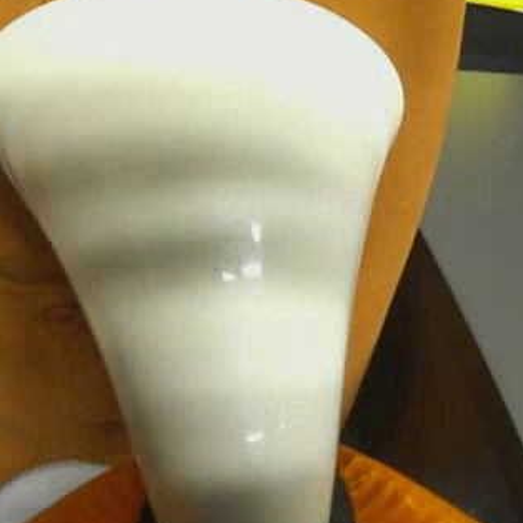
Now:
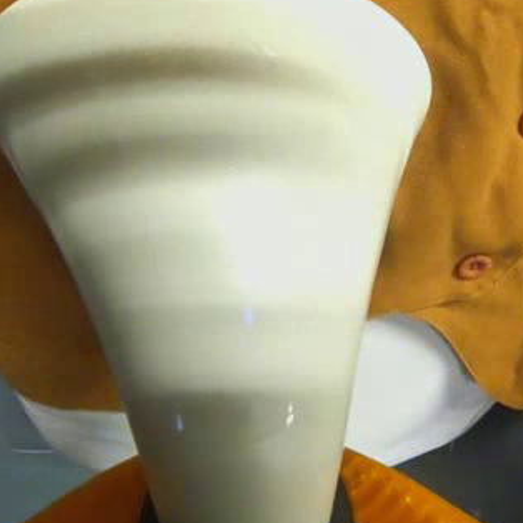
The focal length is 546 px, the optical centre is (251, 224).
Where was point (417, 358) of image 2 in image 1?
hidden
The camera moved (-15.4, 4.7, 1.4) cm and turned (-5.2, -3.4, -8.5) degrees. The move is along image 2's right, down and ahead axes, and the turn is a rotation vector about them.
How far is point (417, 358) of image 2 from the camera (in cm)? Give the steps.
Match in image 1: hidden, so can't triangulate
Estimated depth ≈ 24.9 cm
